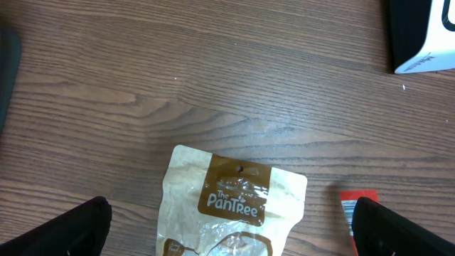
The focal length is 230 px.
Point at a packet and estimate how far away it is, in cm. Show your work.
Position in the image: (232, 203)
Edges: (162, 199), (301, 218)
Size in the image = √((301 - 162)² + (218 - 199)²) = 140 px
Real size ≈ 15.2 cm
Depth = focal length · real size / size in the image = 230 · 15.2 / 140 = 25.0 cm
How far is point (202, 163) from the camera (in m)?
0.257
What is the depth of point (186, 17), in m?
0.273
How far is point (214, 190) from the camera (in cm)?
24.4
